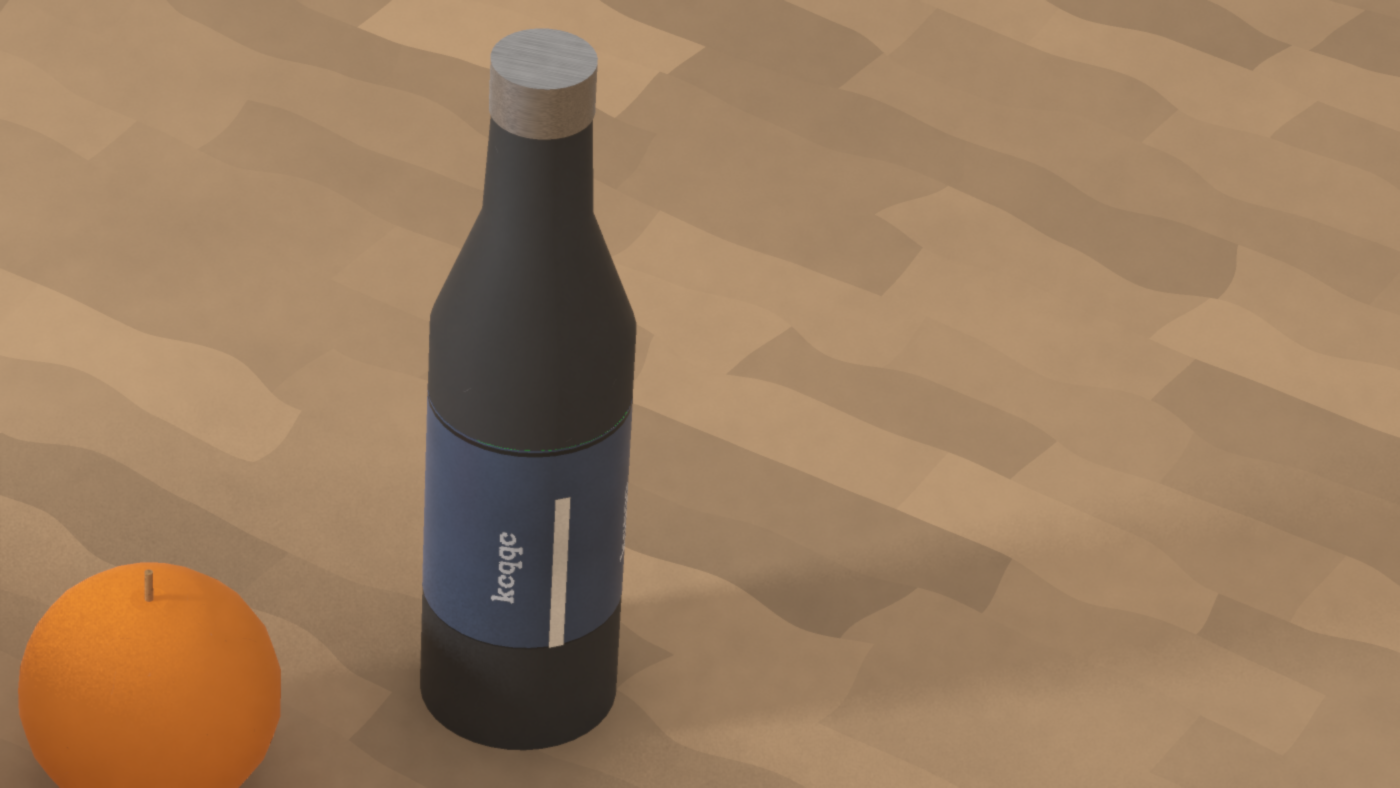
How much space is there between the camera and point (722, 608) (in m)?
1.70

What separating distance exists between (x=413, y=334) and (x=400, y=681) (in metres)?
0.17

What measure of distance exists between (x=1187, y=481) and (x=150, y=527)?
0.33m

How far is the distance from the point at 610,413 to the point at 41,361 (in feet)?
0.91

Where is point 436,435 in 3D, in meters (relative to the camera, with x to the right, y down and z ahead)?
(-0.077, 0.012, 1.592)

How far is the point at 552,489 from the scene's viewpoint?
1.58 metres

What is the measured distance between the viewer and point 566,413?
5.146ft

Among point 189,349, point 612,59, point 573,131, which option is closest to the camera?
point 573,131

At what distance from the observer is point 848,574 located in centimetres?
171.8

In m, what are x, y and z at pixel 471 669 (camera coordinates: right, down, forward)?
(-0.068, 0.082, 1.630)

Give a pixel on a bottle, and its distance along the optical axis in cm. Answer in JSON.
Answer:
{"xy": [528, 426], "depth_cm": 156.9}

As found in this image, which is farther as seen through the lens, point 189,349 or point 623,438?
point 189,349

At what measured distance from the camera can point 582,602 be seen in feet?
5.30

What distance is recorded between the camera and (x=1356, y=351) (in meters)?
1.82

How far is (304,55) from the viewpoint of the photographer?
1.93 meters

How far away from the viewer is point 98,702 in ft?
5.14

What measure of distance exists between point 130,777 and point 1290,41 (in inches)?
23.41

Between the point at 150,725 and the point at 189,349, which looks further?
the point at 189,349
